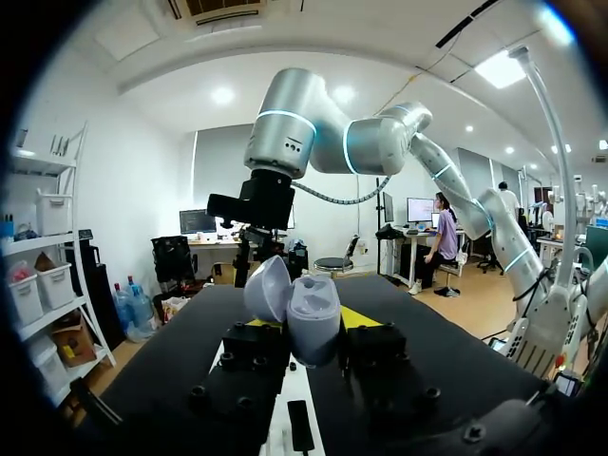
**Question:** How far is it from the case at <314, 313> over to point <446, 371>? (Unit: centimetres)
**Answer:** 30.0 cm

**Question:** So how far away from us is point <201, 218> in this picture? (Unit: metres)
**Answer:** 2.526 m

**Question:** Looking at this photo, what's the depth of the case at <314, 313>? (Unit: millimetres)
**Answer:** 88 mm

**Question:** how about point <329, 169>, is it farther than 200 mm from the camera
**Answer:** yes

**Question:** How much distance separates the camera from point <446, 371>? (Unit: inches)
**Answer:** 8.0 in

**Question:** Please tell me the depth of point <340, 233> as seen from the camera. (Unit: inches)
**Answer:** 118.1 in

